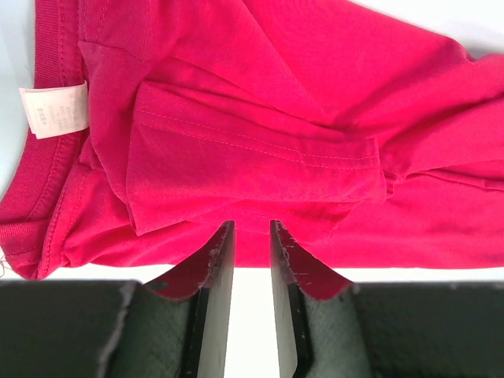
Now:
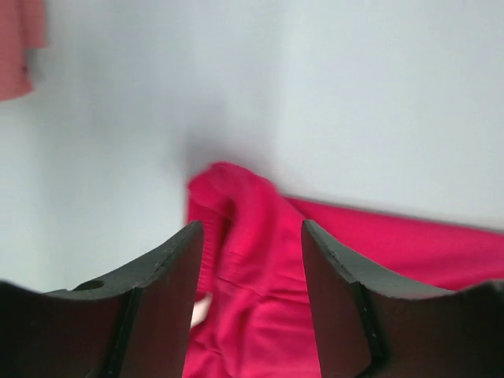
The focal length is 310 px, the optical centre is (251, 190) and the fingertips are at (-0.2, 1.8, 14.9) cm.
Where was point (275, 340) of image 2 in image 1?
[171, 146]
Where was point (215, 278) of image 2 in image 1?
[78, 43]
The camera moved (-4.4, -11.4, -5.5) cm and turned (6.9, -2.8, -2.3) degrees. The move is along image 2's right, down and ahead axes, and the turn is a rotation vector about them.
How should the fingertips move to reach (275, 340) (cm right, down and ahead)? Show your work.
In image 1: (171, 146)
Lens distortion: small
Without the rotation = (171, 146) rotated by (-6.9, 2.8, 2.3) degrees = (189, 181)
Parallax in y = 181 - 340 = -159 px
Pixels from centre = 181 - 190 = -9 px
Depth = (focal length * move down - pixels from centre * move ahead) / parallax = (310 * (-11.4) - (-9) * (-5.5)) / (-159) = (-3534 - 49.5) / (-159) = -3583.5 / (-159) = 22.5 cm
Right of the camera = (x - centre x) * depth / focal length = (275 - 251) * 22.5 / 310 = 1.7 cm
Down from the camera = (y - centre y) * depth / focal length = (340 - 190) * 22.5 / 310 = 10.9 cm
Offset = (right, down, depth) - fingertips = (1.7, 10.9, 22.5) - (-0.2, 1.8, 14.9) = (1.9, 9.1, 7.6) cm
Between the fingers? no
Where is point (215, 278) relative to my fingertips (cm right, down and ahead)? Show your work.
In image 1: (78, 43)
Lens distortion: small
Without the rotation = (78, 43) rotated by (-6.9, 2.8, 2.3) degrees = (110, 83)
Parallax in y = 83 - 278 = -195 px
Pixels from centre = 83 - 190 = -107 px
Depth = (focal length * move down - pixels from centre * move ahead) / parallax = (310 * (-11.4) - (-107) * (-5.5)) / (-195) = (-3534 - 588.5) / (-195) = -4122.5 / (-195) = 21.1 cm
Right of the camera = (x - centre x) * depth / focal length = (215 - 251) * 21.1 / 310 = -2.5 cm
Down from the camera = (y - centre y) * depth / focal length = (278 - 190) * 21.1 / 310 = 6.0 cm
Offset = (right, down, depth) - fingertips = (-2.5, 6.0, 21.1) - (-0.2, 1.8, 14.9) = (-2.3, 4.2, 6.2) cm
Between the fingers? no
